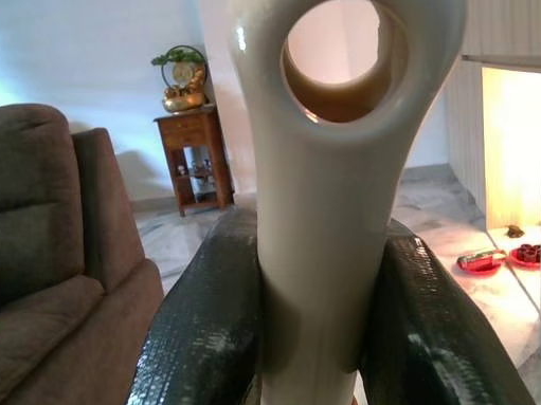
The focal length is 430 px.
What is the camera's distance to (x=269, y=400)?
0.285 ft

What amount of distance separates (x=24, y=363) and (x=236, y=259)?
87.5 centimetres

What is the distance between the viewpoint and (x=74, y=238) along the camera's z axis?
89.3cm

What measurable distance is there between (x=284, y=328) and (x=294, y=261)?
0.014 metres

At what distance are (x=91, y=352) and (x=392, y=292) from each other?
918 mm

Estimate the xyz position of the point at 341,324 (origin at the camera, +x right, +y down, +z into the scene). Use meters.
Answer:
(0.012, 0.020, 0.071)

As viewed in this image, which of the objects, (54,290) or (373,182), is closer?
(373,182)

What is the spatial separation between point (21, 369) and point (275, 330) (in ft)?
2.876

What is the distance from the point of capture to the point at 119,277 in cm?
98.1

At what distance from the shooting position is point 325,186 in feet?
0.192

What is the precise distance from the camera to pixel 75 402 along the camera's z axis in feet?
2.729

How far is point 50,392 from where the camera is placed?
0.801m

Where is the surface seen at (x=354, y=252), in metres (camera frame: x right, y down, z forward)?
(0.012, 0.007, 0.063)

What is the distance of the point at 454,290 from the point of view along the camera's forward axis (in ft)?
0.224

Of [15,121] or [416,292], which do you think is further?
[15,121]

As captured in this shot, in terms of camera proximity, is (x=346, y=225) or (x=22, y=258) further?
(x=22, y=258)

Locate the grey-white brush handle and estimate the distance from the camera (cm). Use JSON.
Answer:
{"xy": [330, 216], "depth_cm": 6.0}

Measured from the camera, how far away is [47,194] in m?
0.855
